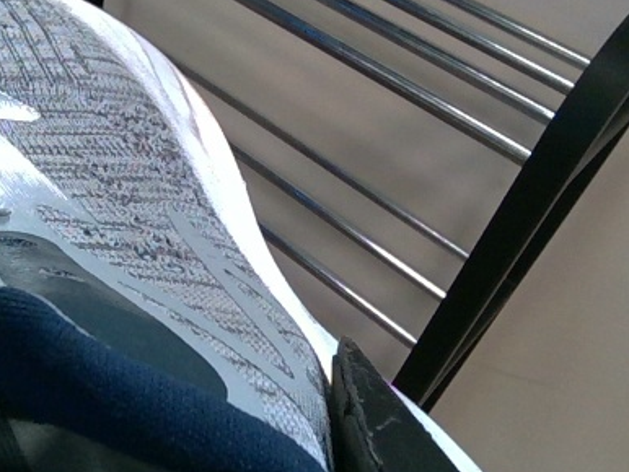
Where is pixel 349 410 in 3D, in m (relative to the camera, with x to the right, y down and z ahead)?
(0.004, 0.021, 0.081)

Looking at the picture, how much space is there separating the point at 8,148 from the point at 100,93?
0.104ft

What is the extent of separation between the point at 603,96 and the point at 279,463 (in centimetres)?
25.0

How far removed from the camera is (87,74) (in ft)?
0.459

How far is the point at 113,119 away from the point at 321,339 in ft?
0.218

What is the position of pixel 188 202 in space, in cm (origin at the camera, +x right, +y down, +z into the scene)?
(-2.4, -0.6, 12.3)

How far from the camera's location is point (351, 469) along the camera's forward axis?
0.079 meters

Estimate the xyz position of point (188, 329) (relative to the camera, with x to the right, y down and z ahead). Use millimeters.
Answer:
(-16, 12, 83)

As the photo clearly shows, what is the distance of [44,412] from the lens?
6.4 cm

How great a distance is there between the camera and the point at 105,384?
2.45 inches

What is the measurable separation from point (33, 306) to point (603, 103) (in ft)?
0.854

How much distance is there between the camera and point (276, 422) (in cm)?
7.4

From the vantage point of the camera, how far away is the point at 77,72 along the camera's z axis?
0.139 meters

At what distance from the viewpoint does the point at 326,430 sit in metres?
0.082

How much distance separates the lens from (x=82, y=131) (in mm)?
126

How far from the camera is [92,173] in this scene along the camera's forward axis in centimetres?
11.6
